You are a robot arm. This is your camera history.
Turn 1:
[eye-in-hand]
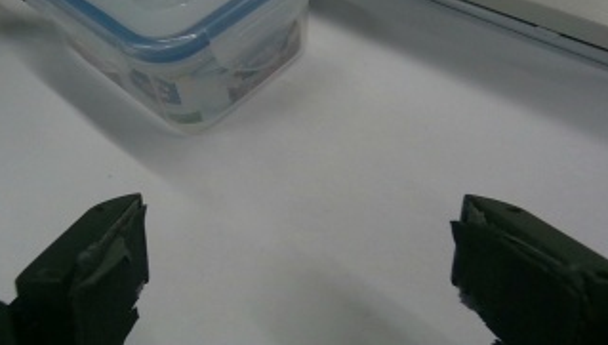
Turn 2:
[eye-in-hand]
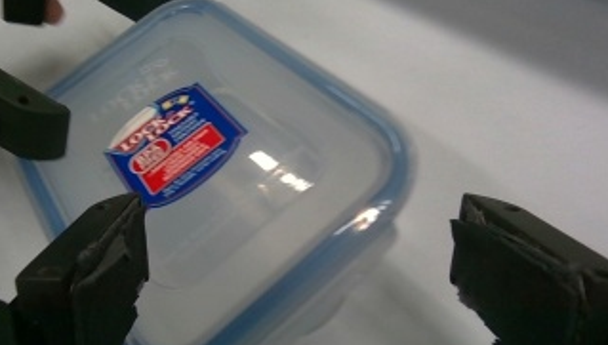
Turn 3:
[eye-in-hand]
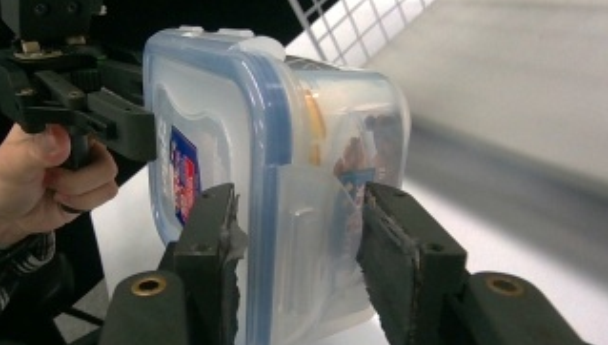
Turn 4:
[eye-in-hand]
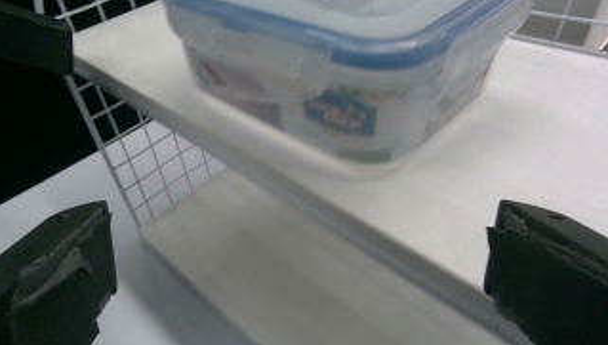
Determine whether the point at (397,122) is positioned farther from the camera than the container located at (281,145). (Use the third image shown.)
Yes
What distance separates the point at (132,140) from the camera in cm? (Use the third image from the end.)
12.3 cm
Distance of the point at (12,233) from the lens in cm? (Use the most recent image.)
41.1 cm
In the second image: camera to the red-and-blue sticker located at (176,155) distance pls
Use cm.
11.7 cm
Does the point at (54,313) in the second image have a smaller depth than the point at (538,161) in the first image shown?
Yes
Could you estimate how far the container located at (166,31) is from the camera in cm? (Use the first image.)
13.6 cm
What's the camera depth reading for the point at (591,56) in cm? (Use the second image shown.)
17.6 cm
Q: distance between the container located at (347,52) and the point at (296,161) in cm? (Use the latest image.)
5.0 cm
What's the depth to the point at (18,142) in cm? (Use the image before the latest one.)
22.6 cm
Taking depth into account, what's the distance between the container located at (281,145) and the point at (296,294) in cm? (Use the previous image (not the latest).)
4.0 cm
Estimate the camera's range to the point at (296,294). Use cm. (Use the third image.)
10.5 cm
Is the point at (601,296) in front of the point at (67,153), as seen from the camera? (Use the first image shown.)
Yes
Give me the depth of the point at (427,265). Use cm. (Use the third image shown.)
7.5 cm
